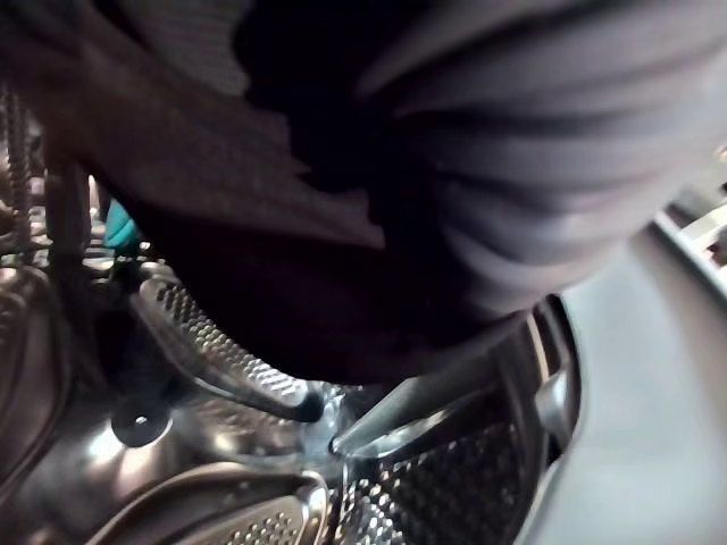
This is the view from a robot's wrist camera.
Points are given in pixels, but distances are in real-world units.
How far is point (190, 86) located from point (677, 488)? Round it. Reply in plain English.
About 13 centimetres, straight-line.
Based on this photo, what's the distance between point (632, 384) and point (108, 32)? Round it. Reply in plain English.
~14 centimetres
Point (700, 335) vs point (108, 32), which is nearer the lens? Reply in plain English.
Going with point (108, 32).
Which one is more distant from the lens: point (565, 220) or point (632, 384)? Reply in plain English.
It's point (632, 384).
From where this photo was taken, how far away is point (180, 128)? Round it. Reply in plain English.
It's 7 centimetres away.
How far is point (565, 220) away from point (700, 335)? Round it. Reply in plain English.
They're about 8 centimetres apart.
